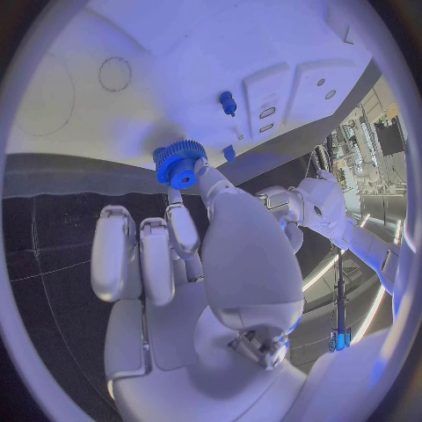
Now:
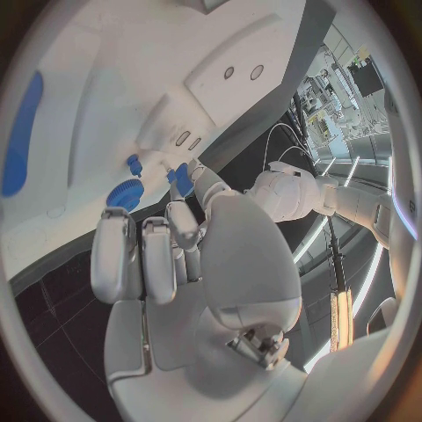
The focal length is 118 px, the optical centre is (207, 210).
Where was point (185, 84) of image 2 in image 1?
[297, 68]
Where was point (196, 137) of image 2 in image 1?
[271, 121]
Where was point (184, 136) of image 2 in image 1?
[269, 111]
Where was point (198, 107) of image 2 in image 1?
[290, 94]
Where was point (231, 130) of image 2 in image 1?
[285, 138]
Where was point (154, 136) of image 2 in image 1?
[259, 89]
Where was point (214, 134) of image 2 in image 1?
[278, 131]
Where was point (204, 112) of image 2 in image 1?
[290, 102]
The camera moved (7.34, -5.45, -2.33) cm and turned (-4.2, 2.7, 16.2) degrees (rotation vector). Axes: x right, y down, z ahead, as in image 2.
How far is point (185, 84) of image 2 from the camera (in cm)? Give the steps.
Same point in image 1: (297, 68)
Lens distortion: too large to triangulate
Estimated depth ≈ 8.1 cm
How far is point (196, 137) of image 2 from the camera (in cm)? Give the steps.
Same point in image 1: (271, 121)
Lens distortion: too large to triangulate
Estimated depth ≈ 16.6 cm
